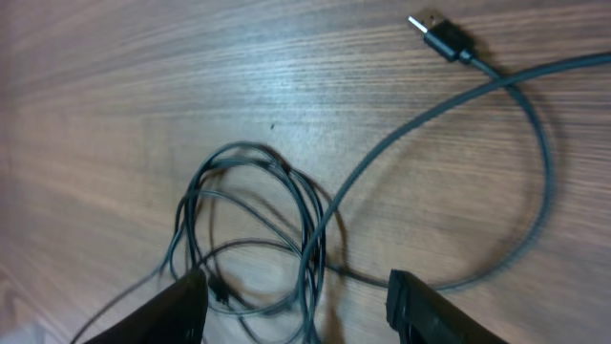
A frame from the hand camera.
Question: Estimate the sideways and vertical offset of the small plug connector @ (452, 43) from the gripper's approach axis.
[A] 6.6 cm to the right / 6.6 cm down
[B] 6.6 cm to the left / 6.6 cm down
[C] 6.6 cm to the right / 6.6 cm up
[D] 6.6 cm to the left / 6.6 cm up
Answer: [C]

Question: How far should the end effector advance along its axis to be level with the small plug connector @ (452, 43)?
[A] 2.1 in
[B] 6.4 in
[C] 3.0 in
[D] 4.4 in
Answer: [C]

